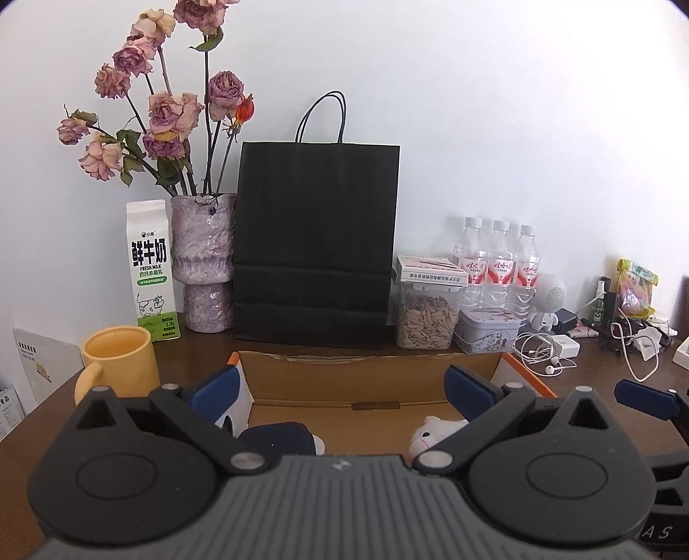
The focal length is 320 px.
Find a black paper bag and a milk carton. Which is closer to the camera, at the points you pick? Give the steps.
Black paper bag: at (314, 232), depth ≈ 49.0 cm
Milk carton: at (147, 218), depth ≈ 43.6 cm
Compare the depths: 43.6 < 49.0
Closer to the camera: milk carton
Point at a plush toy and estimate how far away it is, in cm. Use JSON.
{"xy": [434, 430], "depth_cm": 25.2}
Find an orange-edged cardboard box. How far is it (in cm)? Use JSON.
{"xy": [362, 405], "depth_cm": 36.3}
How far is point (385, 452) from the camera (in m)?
0.29
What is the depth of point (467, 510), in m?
0.04
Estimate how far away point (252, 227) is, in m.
0.49
